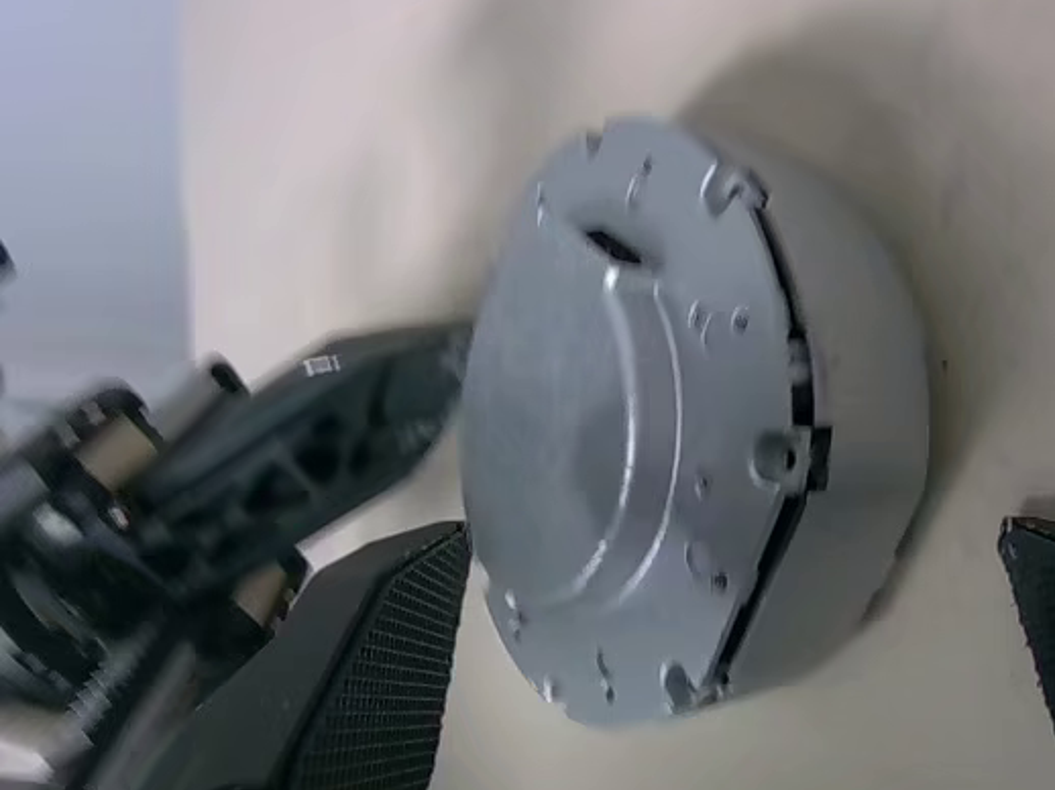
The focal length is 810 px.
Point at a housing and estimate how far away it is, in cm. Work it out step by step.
Pixel: (856, 398)
Edges: (694, 133), (694, 711)
Apparent size = 711 − 133 = 578 px
Actual size ≈ 6.9 cm
Distance from the camera = focal length × actual size / apparent size = 810 × 6.9 / 578 = 9.7 cm
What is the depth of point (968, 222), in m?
0.10
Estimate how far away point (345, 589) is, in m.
0.08
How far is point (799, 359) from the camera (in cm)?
8.5
